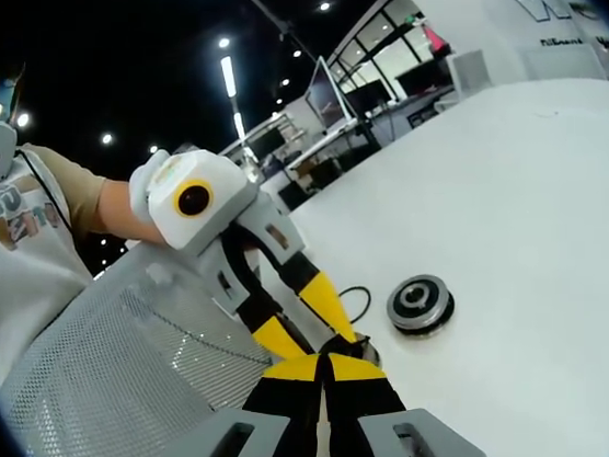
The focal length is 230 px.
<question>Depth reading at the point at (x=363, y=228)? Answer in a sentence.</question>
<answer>The point at (x=363, y=228) has a depth from the camera of 29.7 centimeters.</answer>
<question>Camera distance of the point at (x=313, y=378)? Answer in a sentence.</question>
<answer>The point at (x=313, y=378) appears at a camera distance of 7.5 centimeters.</answer>
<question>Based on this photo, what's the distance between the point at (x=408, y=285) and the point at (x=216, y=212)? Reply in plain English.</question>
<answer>Straight-line distance, the point at (x=408, y=285) to the point at (x=216, y=212): 14.4 centimeters.</answer>
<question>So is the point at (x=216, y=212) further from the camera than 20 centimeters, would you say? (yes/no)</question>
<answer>No</answer>
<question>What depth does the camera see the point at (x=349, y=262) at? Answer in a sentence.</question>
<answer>The range from the camera to the point at (x=349, y=262) is 25.0 centimeters.</answer>
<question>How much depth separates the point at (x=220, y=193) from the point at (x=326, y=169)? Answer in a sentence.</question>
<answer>With the point at (x=220, y=193) set to zero depth, the point at (x=326, y=169) sits at 294.9 centimeters.</answer>
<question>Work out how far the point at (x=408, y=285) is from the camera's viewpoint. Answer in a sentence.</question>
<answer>In camera coordinates, the point at (x=408, y=285) has a depth of 14.4 centimeters.</answer>
